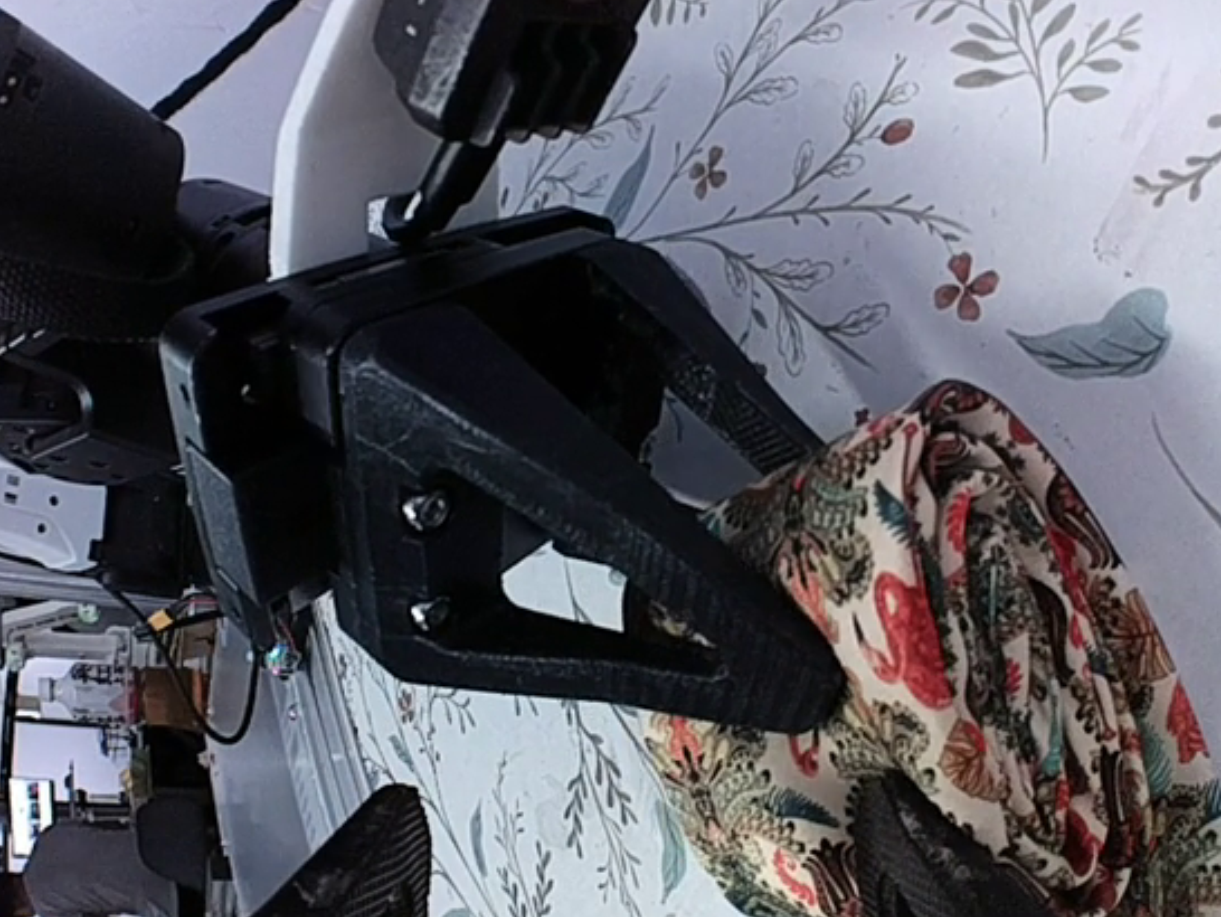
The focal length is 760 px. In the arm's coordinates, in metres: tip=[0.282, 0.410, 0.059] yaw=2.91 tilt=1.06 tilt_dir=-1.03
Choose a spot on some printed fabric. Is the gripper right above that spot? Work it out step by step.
Printed fabric: at (971, 596)
Where the gripper would land: (731, 792)
Error right in the picture ≈ 0.040 m
Error up in the picture ≈ 0.028 m
Picture right, in the arm's axes = (cos(yaw), sin(yaw)) = (cos(2.91), sin(2.91)) = (-0.973, 0.230)
Picture up, in the arm's axes = (-sin(yaw), cos(yaw)) = (-0.230, -0.973)
Move = error right × picture right + error up × picture up = 0.040 × (-0.973, 0.230) + 0.028 × (-0.230, -0.973) = (-0.045, -0.018) m
Goal = tip + move = (0.282, 0.410) + (-0.045, -0.018) = (0.237, 0.392) m
Length of the move = √((-0.045)² + (-0.018)²) = 0.048 m
Lined up (within 0.02 m)? 0.048 ≥ 0.02, so no
